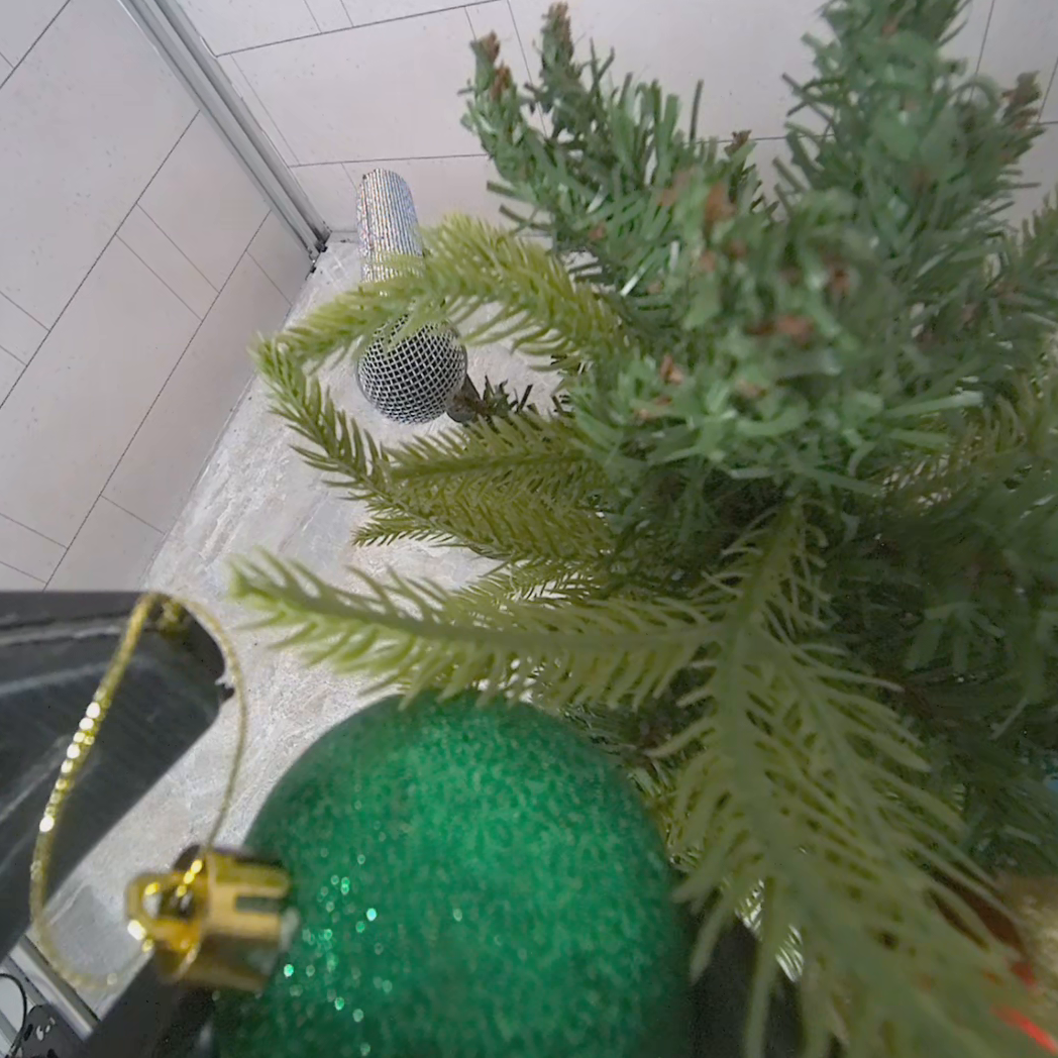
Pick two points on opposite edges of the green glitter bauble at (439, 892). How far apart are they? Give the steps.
True size ≈ 4.1 cm
Edge pixels: (291, 892), (670, 892)
Apparent size = 670 − 291 = 379 px
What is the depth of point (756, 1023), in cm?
6.3
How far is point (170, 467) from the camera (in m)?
0.75
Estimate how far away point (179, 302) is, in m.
0.71
